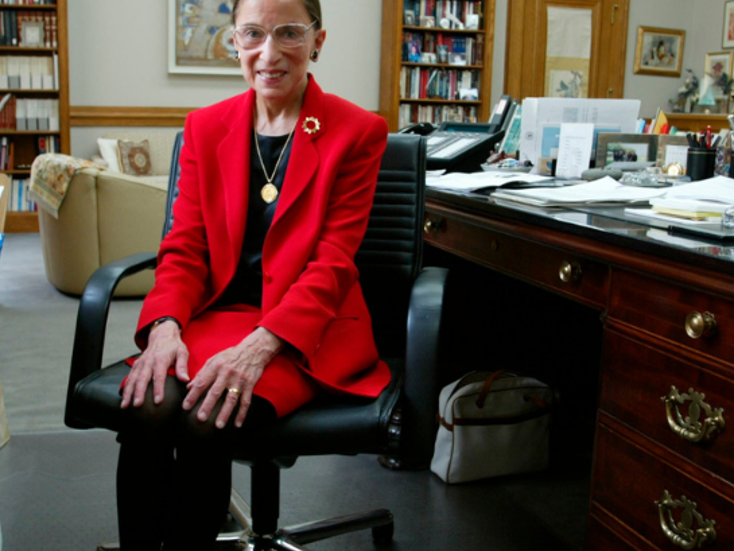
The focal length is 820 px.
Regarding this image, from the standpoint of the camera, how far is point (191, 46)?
5.93 meters

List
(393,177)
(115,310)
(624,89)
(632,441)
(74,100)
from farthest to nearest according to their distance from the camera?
(624,89)
(74,100)
(115,310)
(393,177)
(632,441)

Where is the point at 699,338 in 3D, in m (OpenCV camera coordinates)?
(0.48, 0.09, 1.27)

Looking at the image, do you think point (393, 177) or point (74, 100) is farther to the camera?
point (74, 100)

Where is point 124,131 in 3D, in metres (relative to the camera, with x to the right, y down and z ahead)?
(-1.76, -1.04, 5.75)

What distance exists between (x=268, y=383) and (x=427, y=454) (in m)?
0.28

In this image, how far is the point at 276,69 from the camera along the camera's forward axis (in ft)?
4.92

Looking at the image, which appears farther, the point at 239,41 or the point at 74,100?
the point at 74,100

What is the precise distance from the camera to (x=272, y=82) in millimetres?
1511

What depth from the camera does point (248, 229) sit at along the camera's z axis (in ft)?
5.08

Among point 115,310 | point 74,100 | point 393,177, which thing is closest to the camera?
point 393,177

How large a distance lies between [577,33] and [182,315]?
6.35 m

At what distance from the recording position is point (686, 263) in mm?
1277

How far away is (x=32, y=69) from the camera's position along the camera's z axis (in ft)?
17.9

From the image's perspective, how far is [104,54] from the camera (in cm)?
577

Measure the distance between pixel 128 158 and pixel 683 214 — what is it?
182 inches

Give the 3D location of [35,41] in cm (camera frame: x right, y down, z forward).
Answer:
(-229, -162, 542)

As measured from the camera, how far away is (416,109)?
261 inches

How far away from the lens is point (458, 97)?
664 centimetres

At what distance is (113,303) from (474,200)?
8.65 ft

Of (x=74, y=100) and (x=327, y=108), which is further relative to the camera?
(x=74, y=100)

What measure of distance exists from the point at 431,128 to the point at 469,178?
2.11 ft

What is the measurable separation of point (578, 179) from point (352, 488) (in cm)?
101
